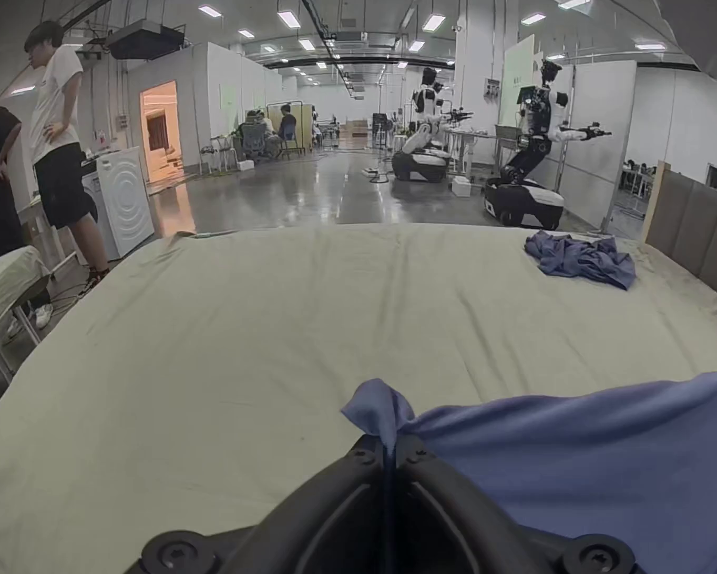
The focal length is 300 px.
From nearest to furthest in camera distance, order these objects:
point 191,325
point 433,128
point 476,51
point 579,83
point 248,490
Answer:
point 248,490 < point 191,325 < point 579,83 < point 433,128 < point 476,51

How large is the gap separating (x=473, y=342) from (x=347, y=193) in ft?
10.613

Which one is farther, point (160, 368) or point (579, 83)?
point (579, 83)

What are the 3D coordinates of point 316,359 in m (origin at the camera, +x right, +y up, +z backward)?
(-0.058, -0.098, -0.400)

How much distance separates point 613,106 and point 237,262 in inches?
128.00

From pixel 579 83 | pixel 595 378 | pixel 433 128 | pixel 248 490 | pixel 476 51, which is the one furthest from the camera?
pixel 476 51

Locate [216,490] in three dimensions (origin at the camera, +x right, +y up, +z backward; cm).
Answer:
(-14.8, -19.9, -23.3)

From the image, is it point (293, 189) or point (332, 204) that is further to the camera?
point (293, 189)

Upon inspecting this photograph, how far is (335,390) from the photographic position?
1.149ft

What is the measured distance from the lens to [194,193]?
4263mm

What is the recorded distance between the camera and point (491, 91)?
4.701 m

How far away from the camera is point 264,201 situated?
3357 millimetres

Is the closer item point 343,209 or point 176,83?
point 343,209

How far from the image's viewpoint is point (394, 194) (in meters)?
3.277

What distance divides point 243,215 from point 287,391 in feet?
9.744

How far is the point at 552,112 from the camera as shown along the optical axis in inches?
71.50

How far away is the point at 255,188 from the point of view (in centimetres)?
403.9

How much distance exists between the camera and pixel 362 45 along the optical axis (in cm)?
609.5

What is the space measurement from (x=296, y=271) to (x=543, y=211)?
2407 mm

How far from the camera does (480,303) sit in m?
0.512

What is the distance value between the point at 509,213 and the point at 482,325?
2251 mm

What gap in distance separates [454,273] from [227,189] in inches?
173.89

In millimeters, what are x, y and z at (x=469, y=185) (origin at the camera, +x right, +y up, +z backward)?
(1260, 1189, -3179)
